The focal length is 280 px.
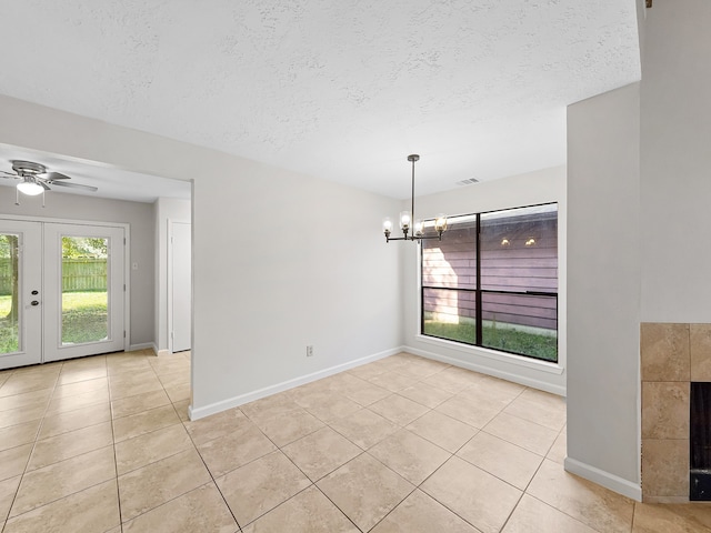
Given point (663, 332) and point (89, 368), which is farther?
point (89, 368)

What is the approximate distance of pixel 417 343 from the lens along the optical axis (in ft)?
15.8

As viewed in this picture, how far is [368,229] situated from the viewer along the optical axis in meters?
4.47

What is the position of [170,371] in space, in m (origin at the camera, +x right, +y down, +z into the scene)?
(-2.66, 1.51, 4.06)

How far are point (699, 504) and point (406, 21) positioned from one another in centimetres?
339

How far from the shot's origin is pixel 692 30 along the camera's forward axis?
6.36ft

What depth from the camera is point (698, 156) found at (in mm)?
1883

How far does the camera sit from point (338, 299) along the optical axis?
405 cm

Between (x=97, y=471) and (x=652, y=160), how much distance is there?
14.9 ft

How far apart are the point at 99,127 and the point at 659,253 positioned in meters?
4.37

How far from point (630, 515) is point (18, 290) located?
283 inches

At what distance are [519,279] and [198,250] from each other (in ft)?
12.9

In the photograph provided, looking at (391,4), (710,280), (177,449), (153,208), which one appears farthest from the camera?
(153,208)

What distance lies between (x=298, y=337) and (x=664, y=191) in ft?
11.8

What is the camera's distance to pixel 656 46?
6.57 feet

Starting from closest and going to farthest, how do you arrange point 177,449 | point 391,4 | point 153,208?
point 391,4 → point 177,449 → point 153,208

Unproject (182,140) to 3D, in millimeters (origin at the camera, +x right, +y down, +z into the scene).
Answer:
(-1665, -1215, 2721)

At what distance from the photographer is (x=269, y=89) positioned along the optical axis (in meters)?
1.93

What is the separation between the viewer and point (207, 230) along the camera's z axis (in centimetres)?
290

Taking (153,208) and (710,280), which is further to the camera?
(153,208)

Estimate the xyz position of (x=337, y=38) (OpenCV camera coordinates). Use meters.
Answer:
(-0.10, -1.21, 1.49)

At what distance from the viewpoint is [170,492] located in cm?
188
